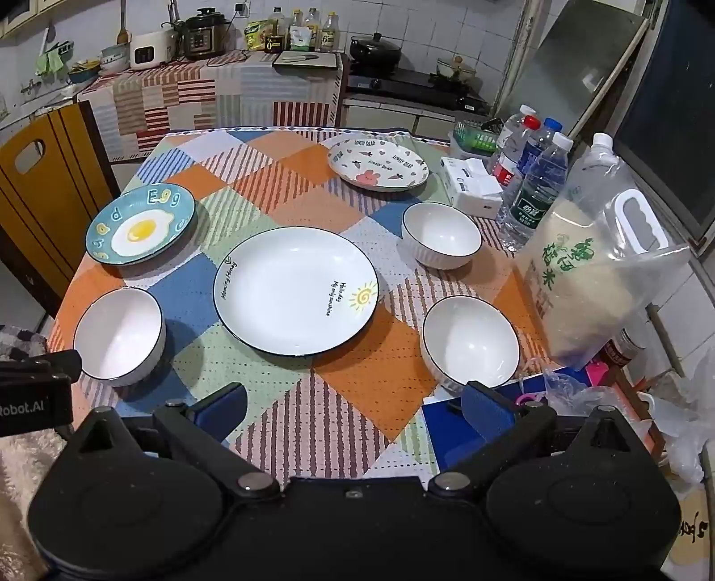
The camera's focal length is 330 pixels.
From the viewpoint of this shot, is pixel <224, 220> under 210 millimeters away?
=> No.
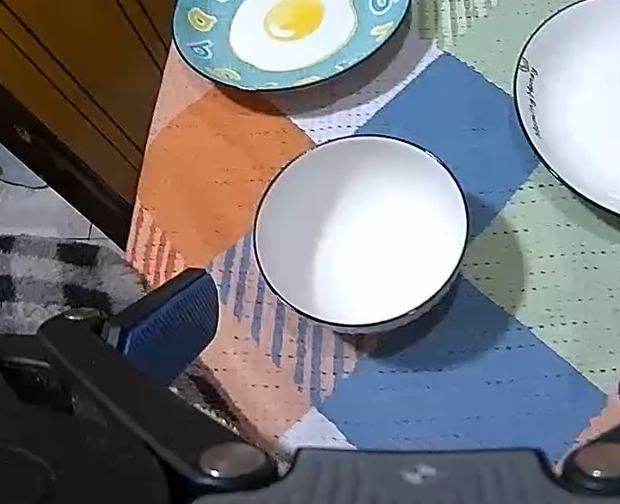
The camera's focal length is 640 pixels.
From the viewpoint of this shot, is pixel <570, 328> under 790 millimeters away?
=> Yes.
